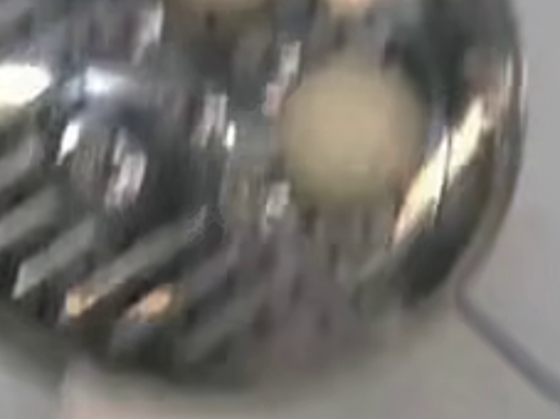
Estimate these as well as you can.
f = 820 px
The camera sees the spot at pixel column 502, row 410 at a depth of 578mm.
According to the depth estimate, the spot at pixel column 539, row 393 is 589mm from the camera.
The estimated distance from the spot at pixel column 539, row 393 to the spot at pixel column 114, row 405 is 309mm.
